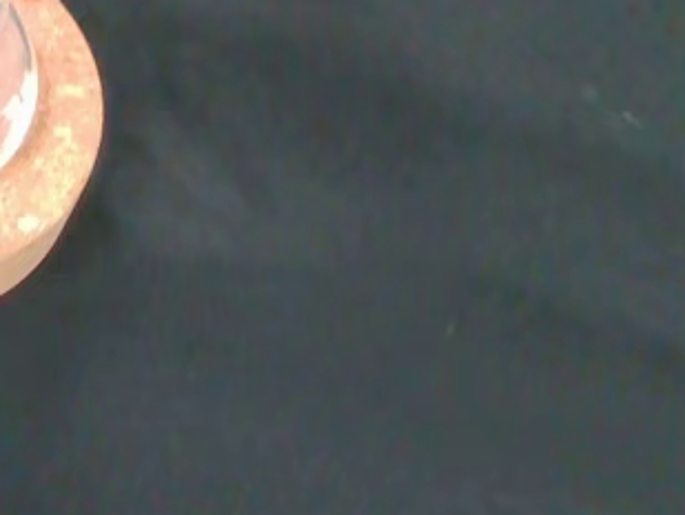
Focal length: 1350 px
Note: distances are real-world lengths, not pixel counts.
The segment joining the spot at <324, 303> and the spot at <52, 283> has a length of 6cm.
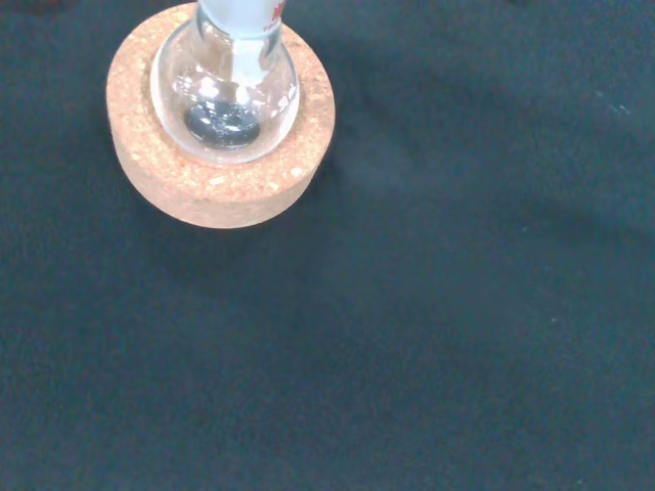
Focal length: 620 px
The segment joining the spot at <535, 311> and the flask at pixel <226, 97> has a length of 15cm.
